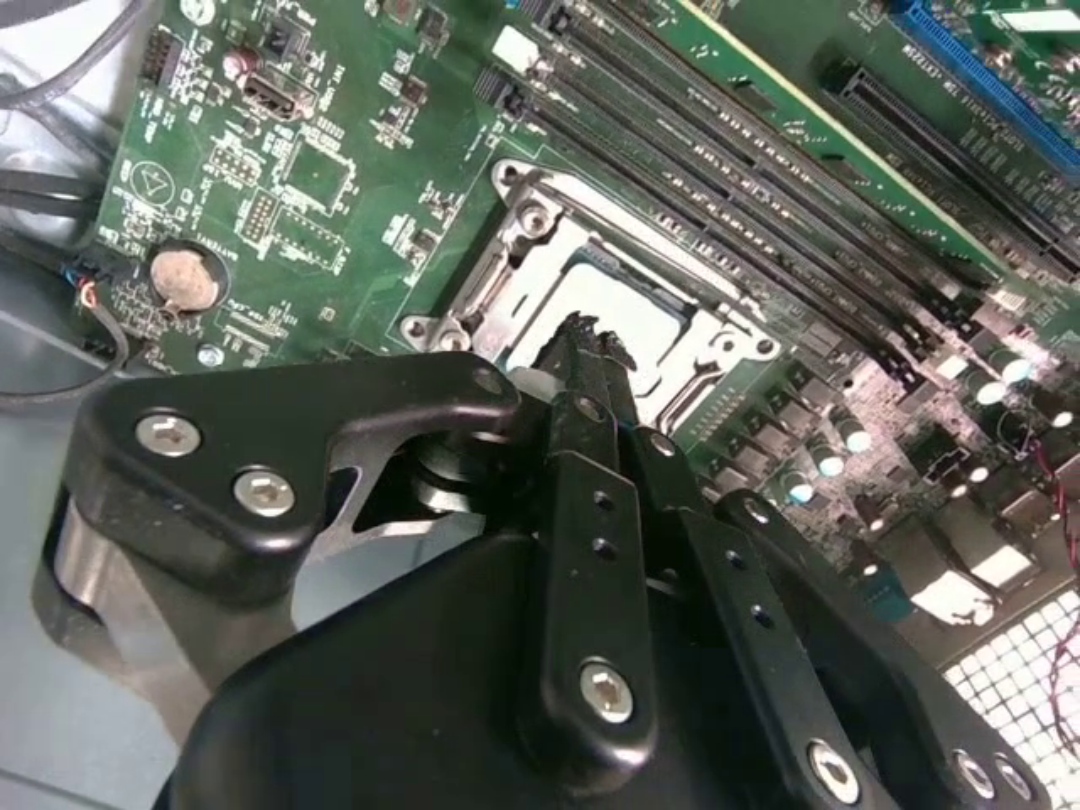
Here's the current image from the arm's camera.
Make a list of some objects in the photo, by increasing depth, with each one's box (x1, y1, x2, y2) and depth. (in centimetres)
- black cable: [0, 0, 155, 110]; 13.4 cm
- red wire: [76, 278, 98, 309]; 18.7 cm
- green motherboard: [96, 0, 1080, 535]; 18.9 cm
- black cable: [0, 285, 130, 410]; 19.3 cm
- black cable: [0, 74, 111, 176]; 19.6 cm
- red wire: [1034, 440, 1080, 759]; 19.8 cm
- black cable: [0, 189, 100, 219]; 20.3 cm
- black cable: [0, 169, 101, 199]; 20.3 cm

